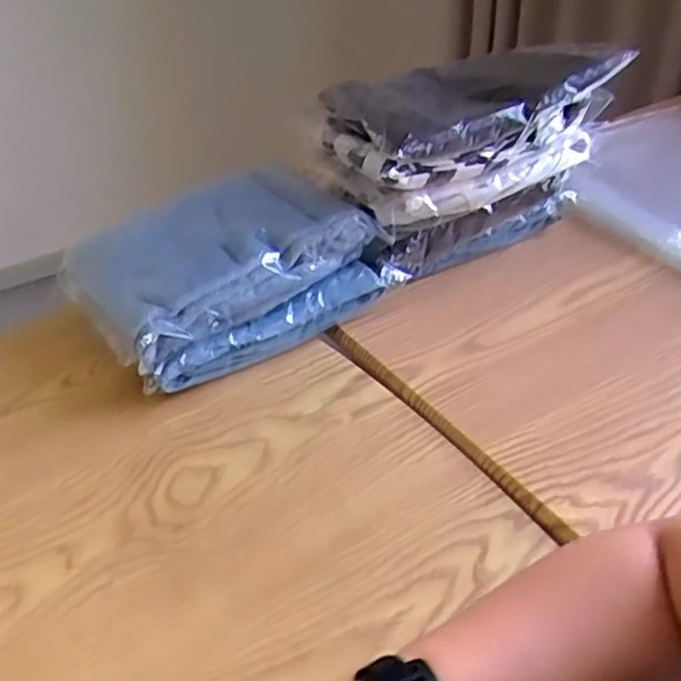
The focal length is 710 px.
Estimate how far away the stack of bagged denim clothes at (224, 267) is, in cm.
69.9
